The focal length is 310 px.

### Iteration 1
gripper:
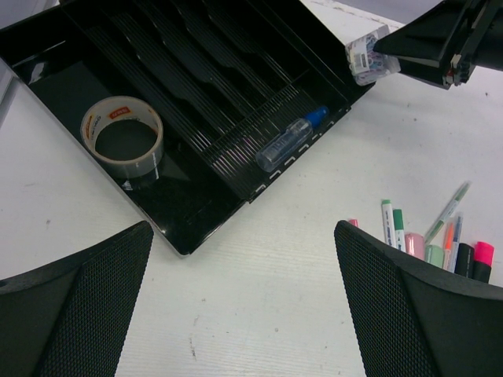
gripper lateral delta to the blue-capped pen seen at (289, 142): 53 mm to the right
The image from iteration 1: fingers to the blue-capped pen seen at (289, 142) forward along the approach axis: 230 mm

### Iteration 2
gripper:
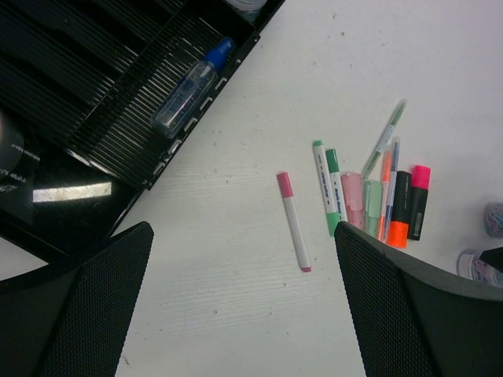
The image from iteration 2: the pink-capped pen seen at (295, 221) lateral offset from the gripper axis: 55 mm to the right
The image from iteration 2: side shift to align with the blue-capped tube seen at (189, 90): 59 mm to the left
